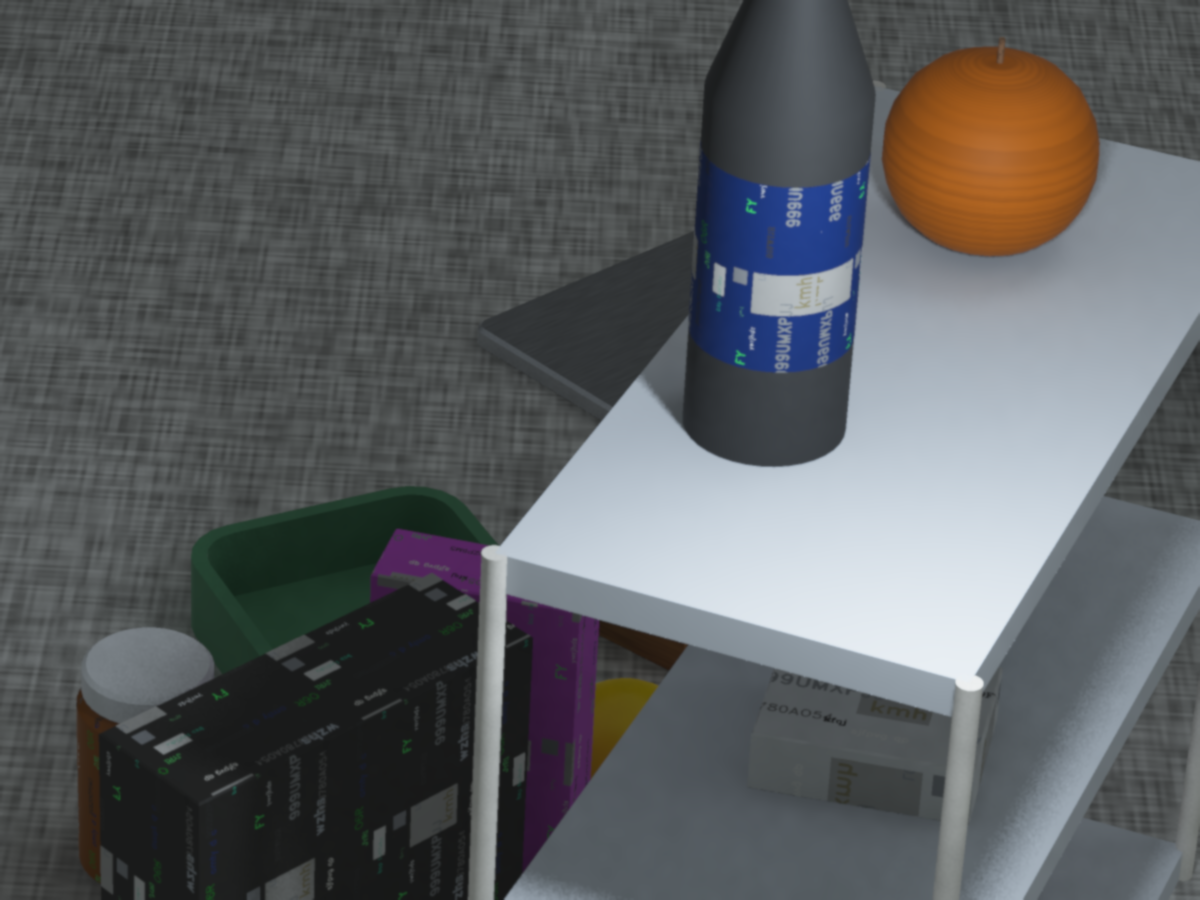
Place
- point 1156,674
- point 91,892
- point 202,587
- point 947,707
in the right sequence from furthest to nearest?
point 202,587 > point 91,892 > point 1156,674 > point 947,707

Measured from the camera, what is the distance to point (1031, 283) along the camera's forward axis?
1771 mm

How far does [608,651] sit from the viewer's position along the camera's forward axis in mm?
2164

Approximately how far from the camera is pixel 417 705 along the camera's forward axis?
1.776 metres

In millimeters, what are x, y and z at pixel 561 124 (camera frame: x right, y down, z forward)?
(-22, -185, 2602)

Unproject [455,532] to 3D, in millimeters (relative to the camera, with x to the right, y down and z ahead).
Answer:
(-69, 39, 2191)

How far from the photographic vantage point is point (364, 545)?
2203 millimetres

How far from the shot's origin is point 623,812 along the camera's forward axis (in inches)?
68.98

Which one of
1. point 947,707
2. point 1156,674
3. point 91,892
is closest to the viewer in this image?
point 947,707

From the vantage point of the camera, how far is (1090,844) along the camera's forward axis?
2028mm

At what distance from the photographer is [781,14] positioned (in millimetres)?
1569

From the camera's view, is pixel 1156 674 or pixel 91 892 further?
pixel 91 892

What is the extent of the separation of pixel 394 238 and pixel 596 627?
61.9cm

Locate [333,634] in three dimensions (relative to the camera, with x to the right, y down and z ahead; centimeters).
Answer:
(-10.5, 7.3, 180.4)

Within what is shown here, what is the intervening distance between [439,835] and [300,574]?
392mm

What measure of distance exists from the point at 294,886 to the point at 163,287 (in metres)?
0.716

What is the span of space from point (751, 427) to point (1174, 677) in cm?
58.0

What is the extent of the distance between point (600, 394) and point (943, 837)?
0.787 m

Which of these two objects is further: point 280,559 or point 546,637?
point 280,559

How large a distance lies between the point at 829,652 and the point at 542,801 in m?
0.381

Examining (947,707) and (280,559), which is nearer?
(947,707)

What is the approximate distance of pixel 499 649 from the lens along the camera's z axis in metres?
1.613

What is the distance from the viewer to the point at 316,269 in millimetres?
2452
